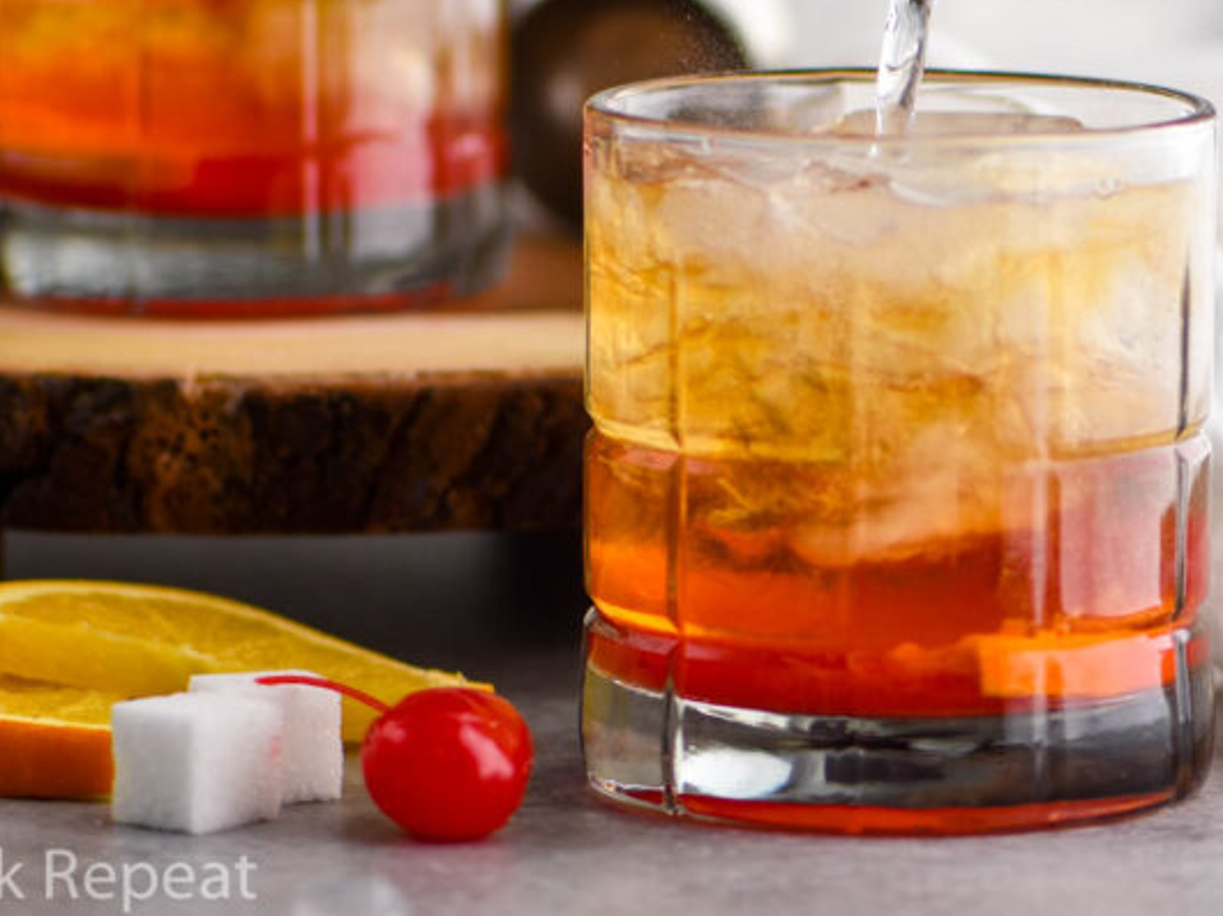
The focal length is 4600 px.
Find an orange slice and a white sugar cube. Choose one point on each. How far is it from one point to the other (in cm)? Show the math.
Orange slice: at (155, 640), depth ≈ 62.9 cm
White sugar cube: at (197, 760), depth ≈ 58.5 cm
Gap across the image ≈ 1.6 cm
Depth gap = 62.9 - 58.5 = 4.4 cm
Total distance = sqrt(gap across the image^2 + depth gap^2) = sqrt(1.6^2 + 4.4^2) = 4.7 cm
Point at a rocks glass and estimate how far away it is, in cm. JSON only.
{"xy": [894, 448], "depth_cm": 57.1}
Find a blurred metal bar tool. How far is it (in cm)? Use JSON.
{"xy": [624, 14], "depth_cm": 81.7}
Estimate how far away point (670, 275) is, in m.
0.584
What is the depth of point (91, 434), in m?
0.655
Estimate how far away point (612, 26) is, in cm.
81.6
